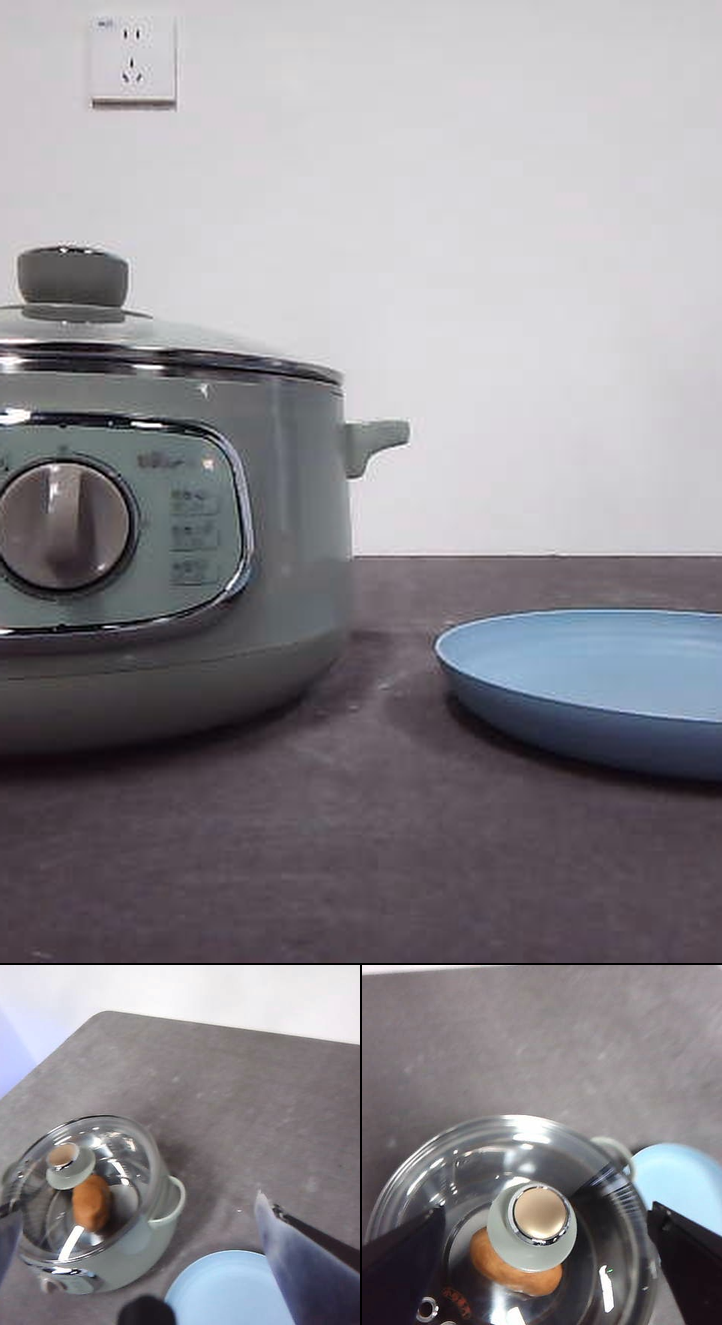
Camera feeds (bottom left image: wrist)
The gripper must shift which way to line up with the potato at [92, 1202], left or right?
Left
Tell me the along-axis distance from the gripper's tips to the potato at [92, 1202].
About 304 millimeters
